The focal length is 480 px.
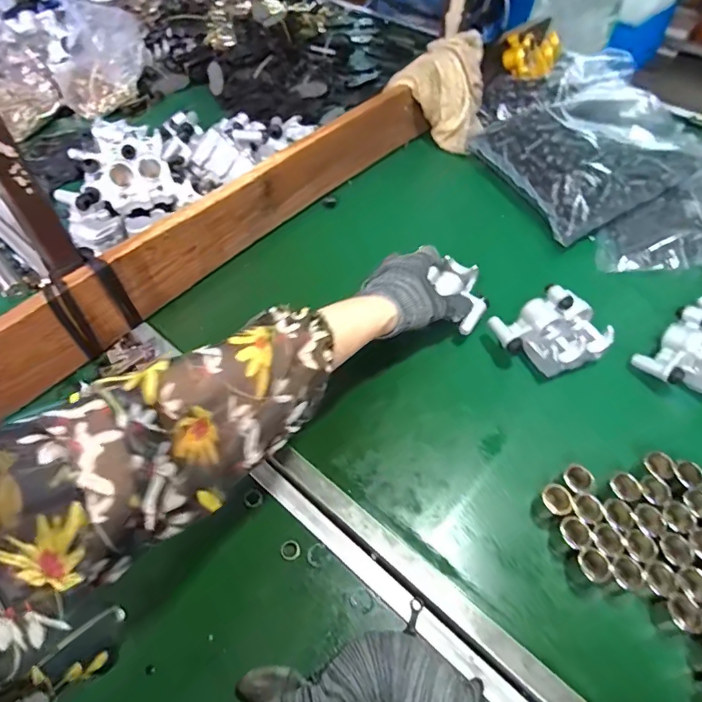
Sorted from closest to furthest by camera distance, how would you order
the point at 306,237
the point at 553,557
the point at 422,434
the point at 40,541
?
the point at 40,541, the point at 553,557, the point at 422,434, the point at 306,237

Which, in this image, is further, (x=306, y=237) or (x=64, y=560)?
(x=306, y=237)

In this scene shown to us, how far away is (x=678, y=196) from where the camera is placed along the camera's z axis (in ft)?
2.15

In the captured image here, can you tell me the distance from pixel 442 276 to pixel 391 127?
0.29m

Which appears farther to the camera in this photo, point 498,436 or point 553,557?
point 498,436

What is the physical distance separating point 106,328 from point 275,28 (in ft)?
2.25

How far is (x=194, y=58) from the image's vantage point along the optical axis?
2.850ft

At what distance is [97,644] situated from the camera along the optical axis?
0.20m

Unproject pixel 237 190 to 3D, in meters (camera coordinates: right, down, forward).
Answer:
(-0.127, -0.180, 0.538)

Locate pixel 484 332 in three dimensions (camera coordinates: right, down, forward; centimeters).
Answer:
(14.9, -2.1, 53.8)

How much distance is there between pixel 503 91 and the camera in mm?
774

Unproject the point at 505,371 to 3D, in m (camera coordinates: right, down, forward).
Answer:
(0.164, 0.022, 0.510)

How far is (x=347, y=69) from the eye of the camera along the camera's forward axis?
3.041 ft

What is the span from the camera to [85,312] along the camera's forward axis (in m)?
0.47

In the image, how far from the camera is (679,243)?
1.850 feet

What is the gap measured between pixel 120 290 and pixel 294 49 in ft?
2.13

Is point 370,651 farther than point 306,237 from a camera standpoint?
No

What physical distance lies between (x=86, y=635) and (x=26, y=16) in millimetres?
1056

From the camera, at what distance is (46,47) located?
2.634 ft

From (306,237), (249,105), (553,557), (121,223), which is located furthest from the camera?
(249,105)

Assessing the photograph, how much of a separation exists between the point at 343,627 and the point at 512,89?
793 millimetres

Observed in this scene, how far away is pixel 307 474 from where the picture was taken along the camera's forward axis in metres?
0.43

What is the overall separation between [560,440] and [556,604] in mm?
152
